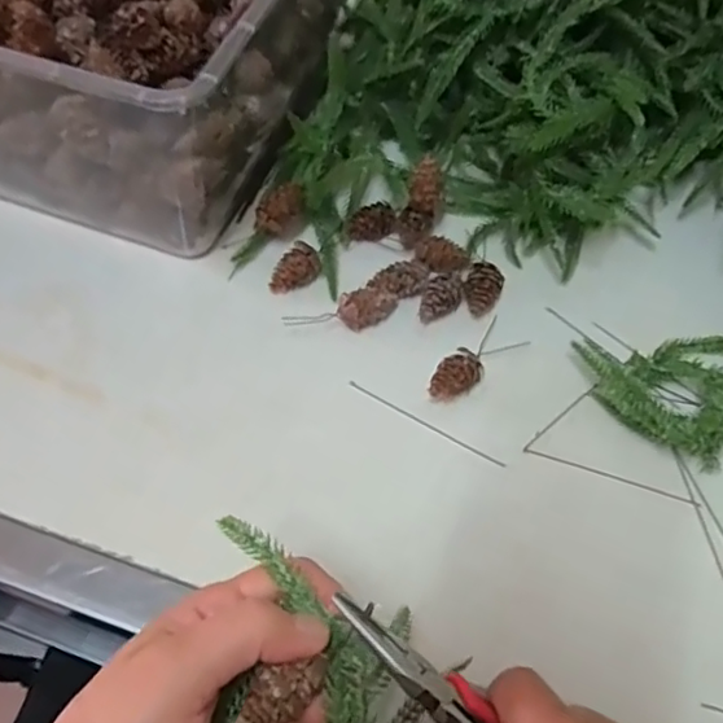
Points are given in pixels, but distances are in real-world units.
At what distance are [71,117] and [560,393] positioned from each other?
0.31m

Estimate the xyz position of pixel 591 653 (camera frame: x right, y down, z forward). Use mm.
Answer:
(115, 146, 364)

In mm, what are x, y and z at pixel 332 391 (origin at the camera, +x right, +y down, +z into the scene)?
(-17, 18, 423)

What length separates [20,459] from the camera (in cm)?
39.2

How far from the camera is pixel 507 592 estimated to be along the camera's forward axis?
377 mm

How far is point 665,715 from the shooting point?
0.35 m

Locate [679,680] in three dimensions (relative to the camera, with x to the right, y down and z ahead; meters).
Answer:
(0.156, 0.157, 0.357)

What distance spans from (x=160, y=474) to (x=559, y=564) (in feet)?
0.72

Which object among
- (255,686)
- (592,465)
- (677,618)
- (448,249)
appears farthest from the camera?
(448,249)

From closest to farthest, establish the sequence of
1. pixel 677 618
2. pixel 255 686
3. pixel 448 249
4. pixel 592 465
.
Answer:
1. pixel 255 686
2. pixel 677 618
3. pixel 592 465
4. pixel 448 249

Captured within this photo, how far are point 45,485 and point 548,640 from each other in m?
0.27

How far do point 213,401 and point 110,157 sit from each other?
0.490 feet

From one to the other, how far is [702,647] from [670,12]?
38.7 cm

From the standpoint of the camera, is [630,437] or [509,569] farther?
[630,437]

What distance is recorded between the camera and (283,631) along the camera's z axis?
0.806 feet

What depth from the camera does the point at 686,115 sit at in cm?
47.9

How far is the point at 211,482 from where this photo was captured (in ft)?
1.29

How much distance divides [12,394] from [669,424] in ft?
1.21

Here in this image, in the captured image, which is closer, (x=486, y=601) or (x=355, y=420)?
(x=486, y=601)

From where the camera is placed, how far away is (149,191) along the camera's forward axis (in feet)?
1.38

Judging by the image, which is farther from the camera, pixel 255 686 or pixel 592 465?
pixel 592 465

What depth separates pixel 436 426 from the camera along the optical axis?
0.42 meters

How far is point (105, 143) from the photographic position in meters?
0.40
